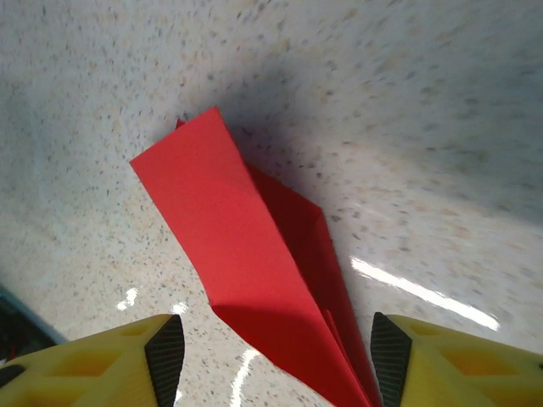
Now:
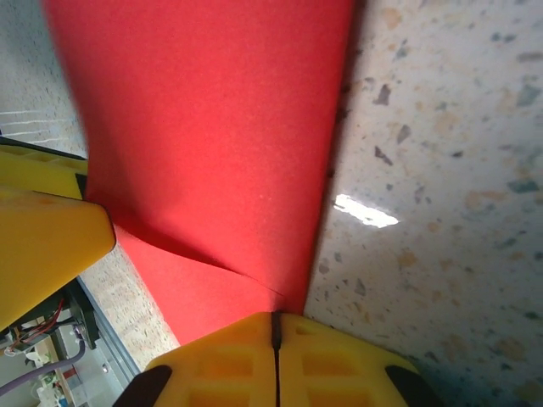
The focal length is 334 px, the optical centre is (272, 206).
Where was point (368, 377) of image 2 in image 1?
on the gripper
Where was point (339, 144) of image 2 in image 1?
[336, 230]
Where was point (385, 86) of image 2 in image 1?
[357, 211]
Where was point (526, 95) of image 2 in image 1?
[402, 222]
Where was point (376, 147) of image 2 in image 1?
[353, 232]
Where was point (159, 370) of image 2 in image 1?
on the gripper
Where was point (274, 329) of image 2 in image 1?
on the gripper
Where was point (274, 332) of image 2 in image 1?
on the gripper
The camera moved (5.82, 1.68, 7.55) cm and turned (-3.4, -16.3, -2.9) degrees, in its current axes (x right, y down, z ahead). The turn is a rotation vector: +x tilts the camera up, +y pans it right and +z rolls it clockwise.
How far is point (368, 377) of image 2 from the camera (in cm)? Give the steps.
Same point in image 1: it moves with the camera, so can't triangulate
Depth by eye ≈ 5.8 cm
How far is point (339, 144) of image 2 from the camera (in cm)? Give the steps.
Same point in image 1: (336, 230)
Lens distortion: small
Corrected for the turn = (336, 230) rotated by (3.4, 16.3, 2.9) degrees = (442, 218)
Shift in x = 442 − 339 = 103 px
Pixels from centre = 442 − 272 = 170 px
Depth = (focal length × move right − pixels from centre × move ahead) ÷ shift = (334 × 5.82 − 170 × 7.55) ÷ 103 = (1943.88 − 1283.5) ÷ 103 = 660.38 ÷ 103 = 6.4 cm
